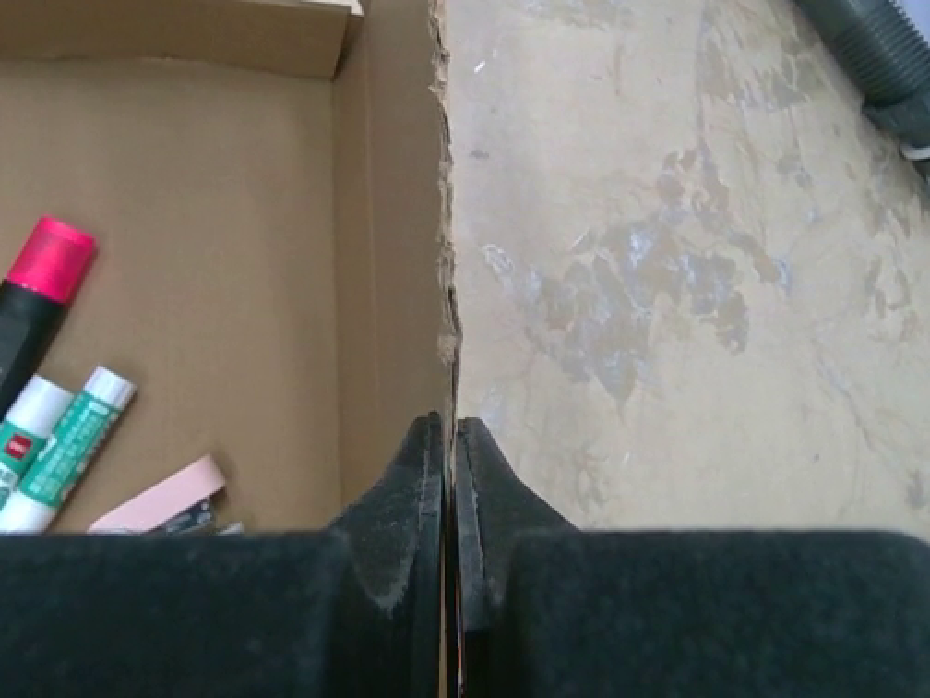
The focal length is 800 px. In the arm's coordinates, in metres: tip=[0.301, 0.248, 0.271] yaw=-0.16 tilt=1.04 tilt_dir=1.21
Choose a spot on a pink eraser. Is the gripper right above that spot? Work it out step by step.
Pink eraser: pixel (183, 490)
Going straight down, the gripper lands at: (286, 419)
Error right in the picture ≈ -0.045 m
Error up in the picture ≈ -0.031 m
Picture right, in the arm's axes = (cos(yaw), sin(yaw)) = (cos(-0.16), sin(-0.16)) = (0.987, -0.159)
Picture up, in the arm's axes = (-sin(yaw), cos(yaw)) = (0.159, 0.987)
Move = error right × picture right + error up × picture up = -0.045 × (0.987, -0.159) + (-0.031) × (0.159, 0.987) = (-0.049, -0.023) m
New position = tip + move = (0.301, 0.248) + (-0.049, -0.023) = (0.252, 0.225) m
Length of the move = √((-0.049)² + (-0.023)²) = 0.054 m
Lined up (within 0.02 m)? 0.054 ≥ 0.02, so no
